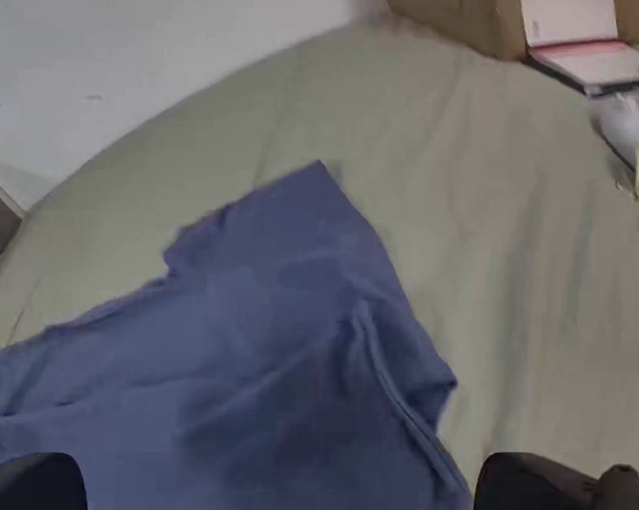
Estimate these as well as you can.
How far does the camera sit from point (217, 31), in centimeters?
89 centimeters
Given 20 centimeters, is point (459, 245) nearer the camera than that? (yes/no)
no
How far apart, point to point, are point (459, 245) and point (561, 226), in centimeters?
9 centimeters
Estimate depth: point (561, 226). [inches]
10 inches
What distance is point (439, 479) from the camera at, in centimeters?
17 centimeters
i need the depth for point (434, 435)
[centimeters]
19 centimeters
